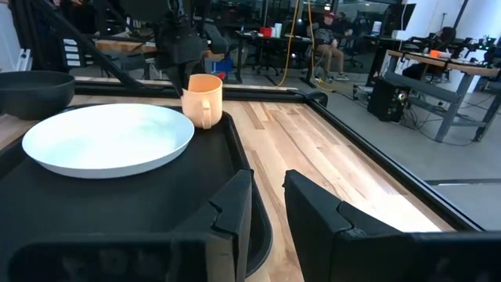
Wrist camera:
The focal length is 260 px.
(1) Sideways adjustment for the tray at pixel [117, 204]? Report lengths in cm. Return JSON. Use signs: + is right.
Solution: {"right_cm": -17.4}
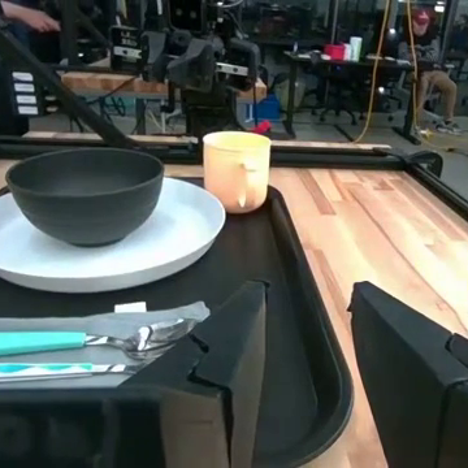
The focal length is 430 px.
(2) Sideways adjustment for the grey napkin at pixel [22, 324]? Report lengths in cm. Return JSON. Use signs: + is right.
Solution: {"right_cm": -20.3}
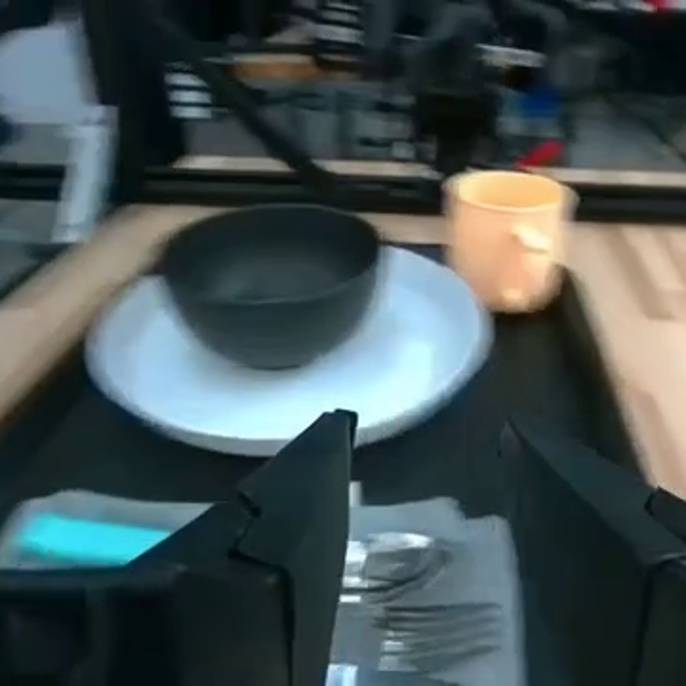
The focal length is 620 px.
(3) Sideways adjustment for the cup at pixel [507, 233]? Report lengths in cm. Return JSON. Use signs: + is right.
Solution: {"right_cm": 7.7}
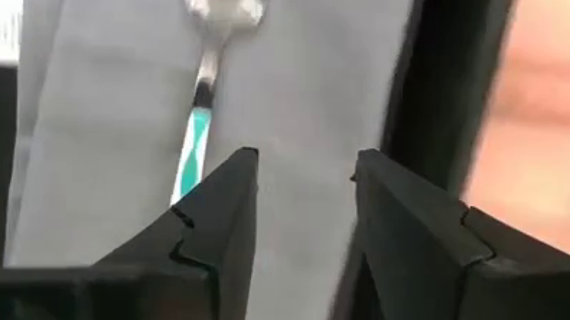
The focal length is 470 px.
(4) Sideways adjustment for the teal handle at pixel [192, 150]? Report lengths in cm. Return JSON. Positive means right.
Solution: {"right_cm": -3.7}
